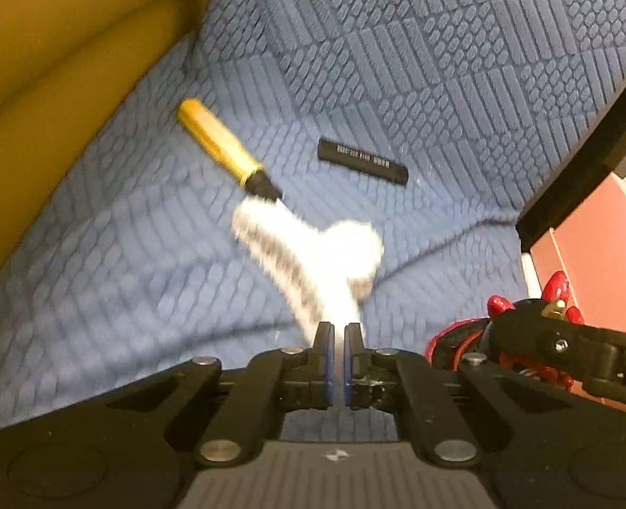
the spot at pixel (136, 405) camera distance:
0.08m
blue textured seat cushion in frame:
yes
front-most of the spot at pixel (158, 69), the spot at pixel (490, 426):
the spot at pixel (490, 426)
